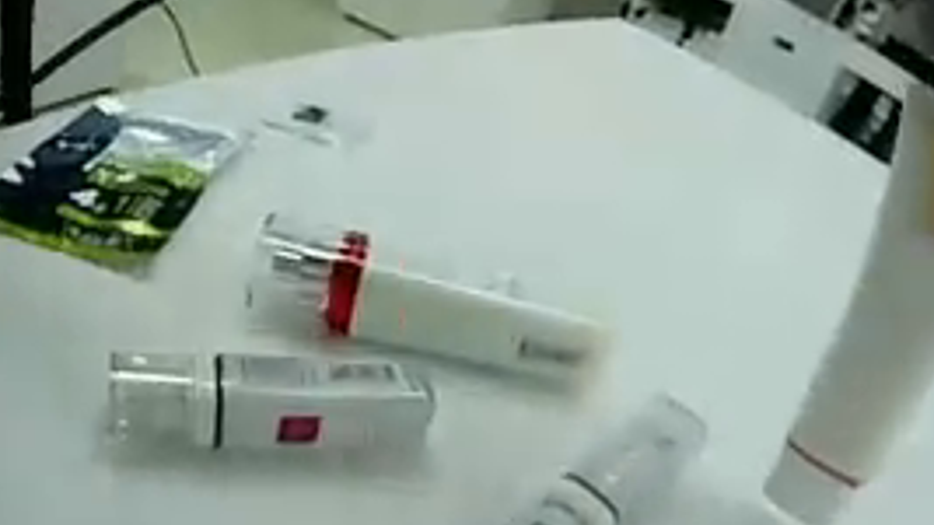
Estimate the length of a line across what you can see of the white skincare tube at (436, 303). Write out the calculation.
Actual size ≈ 16.1 cm
Opposite edges: (259, 266), (608, 339)
Size in pixels = √((608 - 259)² + (339 - 266)²) = 357 px
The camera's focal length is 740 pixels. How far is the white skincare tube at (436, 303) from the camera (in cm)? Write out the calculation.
Distance from the camera = focal length × actual size / size in pixels = 740 × 16.1 / 357 = 33.4 cm
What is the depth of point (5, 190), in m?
0.334
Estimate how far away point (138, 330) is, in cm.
29.5
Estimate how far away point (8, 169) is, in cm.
34.8
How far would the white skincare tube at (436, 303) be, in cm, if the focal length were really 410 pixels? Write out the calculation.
Distance from the camera = focal length × actual size / size in pixels = 410 × 16.1 / 357 = 18.5 cm
